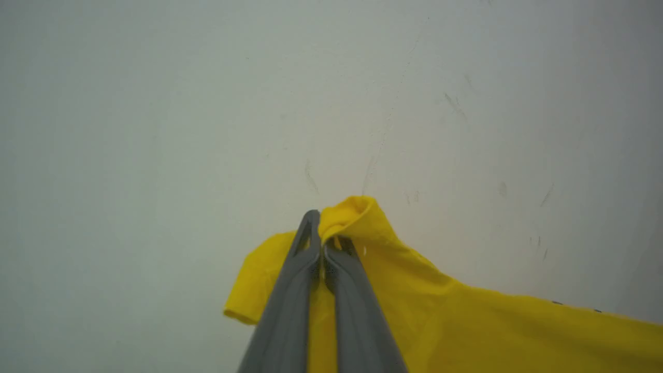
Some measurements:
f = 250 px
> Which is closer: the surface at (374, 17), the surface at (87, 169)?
surface at (87, 169)
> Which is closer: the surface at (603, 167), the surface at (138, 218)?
surface at (138, 218)
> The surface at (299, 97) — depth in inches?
8.3
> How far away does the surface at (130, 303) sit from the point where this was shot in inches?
8.7
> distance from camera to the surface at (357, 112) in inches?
8.6
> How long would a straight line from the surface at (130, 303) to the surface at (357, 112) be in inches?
10.3
